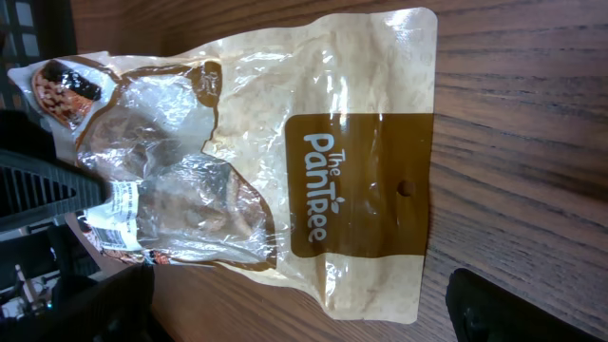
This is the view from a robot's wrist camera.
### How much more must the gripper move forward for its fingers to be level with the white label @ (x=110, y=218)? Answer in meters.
About 0.088 metres

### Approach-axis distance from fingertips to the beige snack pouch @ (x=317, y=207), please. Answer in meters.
About 0.067 metres

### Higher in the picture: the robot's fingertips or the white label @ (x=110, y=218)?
The white label @ (x=110, y=218)

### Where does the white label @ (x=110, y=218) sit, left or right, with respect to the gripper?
Left

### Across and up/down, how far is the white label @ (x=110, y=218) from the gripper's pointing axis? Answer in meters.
0.119 metres left, 0.035 metres down

